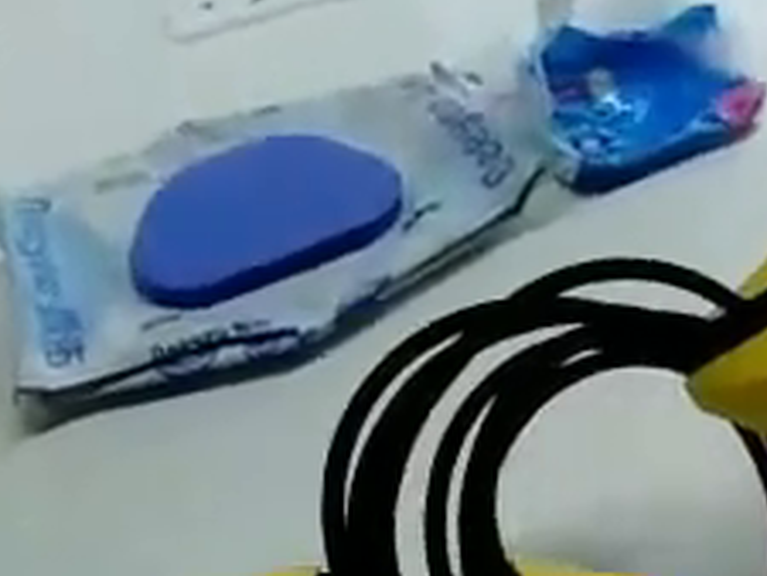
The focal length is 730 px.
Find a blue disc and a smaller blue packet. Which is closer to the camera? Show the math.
Blue disc: pixel (271, 209), depth ≈ 27.9 cm
Smaller blue packet: pixel (642, 100), depth ≈ 32.8 cm
Compare the depths: 27.9 < 32.8
Answer: blue disc
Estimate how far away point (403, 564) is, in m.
0.191
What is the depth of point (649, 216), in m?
0.289
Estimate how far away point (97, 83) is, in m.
0.385
